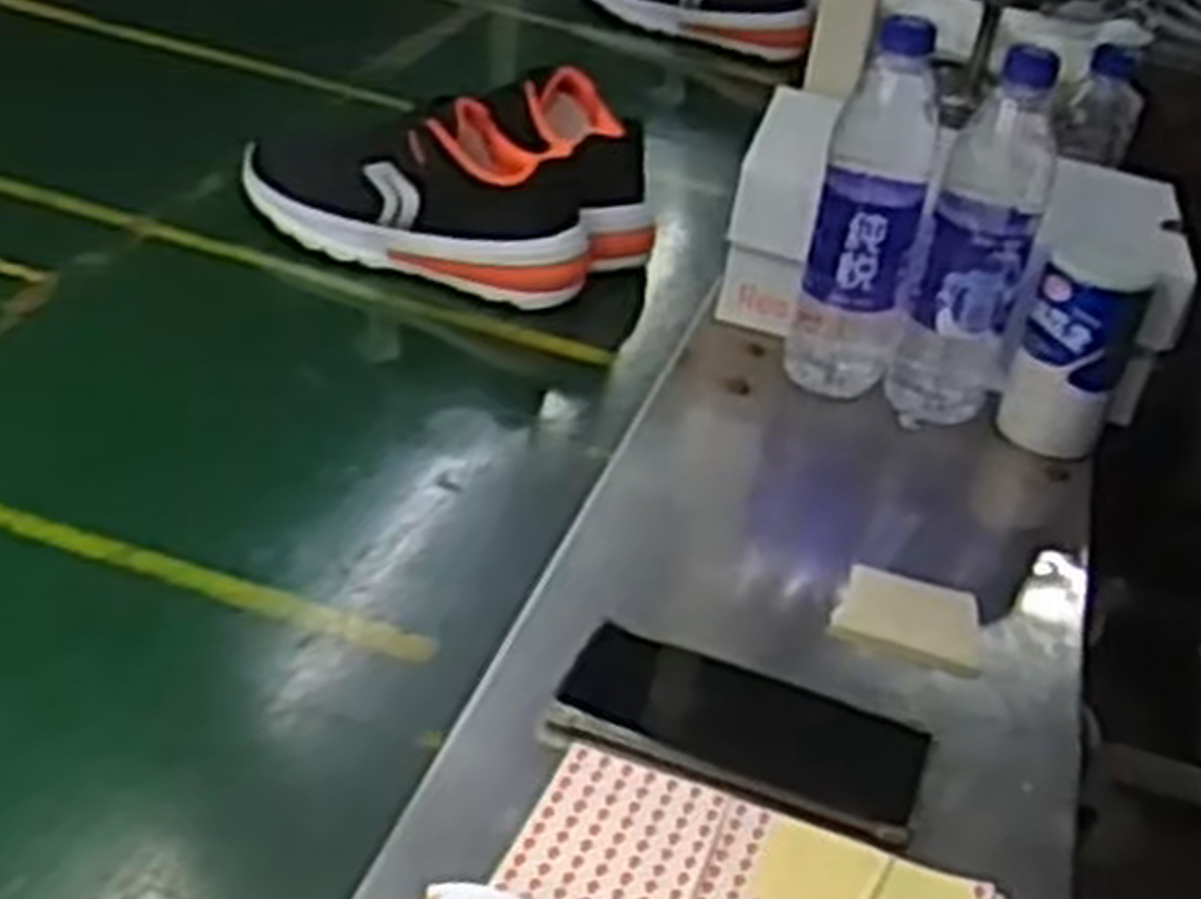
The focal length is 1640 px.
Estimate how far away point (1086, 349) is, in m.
0.963
